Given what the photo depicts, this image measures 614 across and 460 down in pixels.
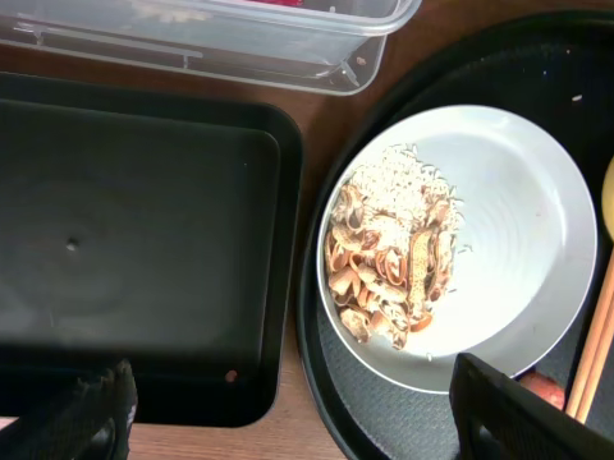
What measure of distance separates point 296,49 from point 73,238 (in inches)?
7.07

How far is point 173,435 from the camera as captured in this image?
0.917 feet

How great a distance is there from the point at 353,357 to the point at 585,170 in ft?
0.674

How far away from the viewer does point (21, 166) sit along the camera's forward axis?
0.246 m

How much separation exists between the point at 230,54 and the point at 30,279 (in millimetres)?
188

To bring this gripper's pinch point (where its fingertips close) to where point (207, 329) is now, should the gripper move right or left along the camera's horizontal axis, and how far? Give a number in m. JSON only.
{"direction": "left", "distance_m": 0.062}

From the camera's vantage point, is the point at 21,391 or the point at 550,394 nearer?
the point at 21,391

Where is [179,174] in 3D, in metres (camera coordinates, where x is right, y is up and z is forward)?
(-0.080, 0.035, 0.258)

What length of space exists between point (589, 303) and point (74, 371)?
0.360m

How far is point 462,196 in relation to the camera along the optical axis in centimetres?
27.8

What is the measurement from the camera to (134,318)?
265 mm

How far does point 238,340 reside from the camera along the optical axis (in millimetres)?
275

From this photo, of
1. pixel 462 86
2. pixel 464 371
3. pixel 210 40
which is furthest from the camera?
pixel 462 86

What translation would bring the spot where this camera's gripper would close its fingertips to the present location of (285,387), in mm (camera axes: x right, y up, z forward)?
(-11, -75, 190)

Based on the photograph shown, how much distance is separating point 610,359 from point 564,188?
139 mm

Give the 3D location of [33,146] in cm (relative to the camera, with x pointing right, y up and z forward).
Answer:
(-16.5, 5.1, 24.5)

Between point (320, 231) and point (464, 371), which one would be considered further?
point (320, 231)

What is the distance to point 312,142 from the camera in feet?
0.877

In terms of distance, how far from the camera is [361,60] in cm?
26.1

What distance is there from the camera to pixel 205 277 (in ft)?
0.876

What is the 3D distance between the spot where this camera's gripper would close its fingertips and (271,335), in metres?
0.181

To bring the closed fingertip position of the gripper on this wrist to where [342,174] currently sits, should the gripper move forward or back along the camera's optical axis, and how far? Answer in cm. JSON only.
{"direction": "forward", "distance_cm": 16.2}

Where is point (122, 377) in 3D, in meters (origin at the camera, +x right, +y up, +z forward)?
(-0.040, -0.032, 0.088)

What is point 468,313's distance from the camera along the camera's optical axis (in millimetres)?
290

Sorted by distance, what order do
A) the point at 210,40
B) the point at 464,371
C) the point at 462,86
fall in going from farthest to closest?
the point at 462,86
the point at 210,40
the point at 464,371

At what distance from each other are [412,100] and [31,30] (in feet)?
0.765

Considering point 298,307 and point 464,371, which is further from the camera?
point 298,307
